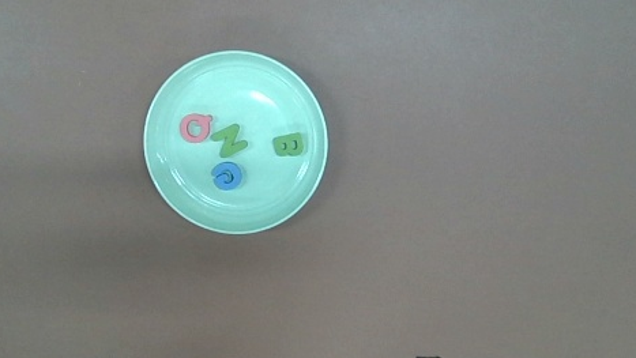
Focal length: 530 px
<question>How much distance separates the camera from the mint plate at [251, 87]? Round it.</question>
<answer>That's 58cm.</answer>
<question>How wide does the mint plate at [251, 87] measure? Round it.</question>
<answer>Somewhere near 20cm.</answer>
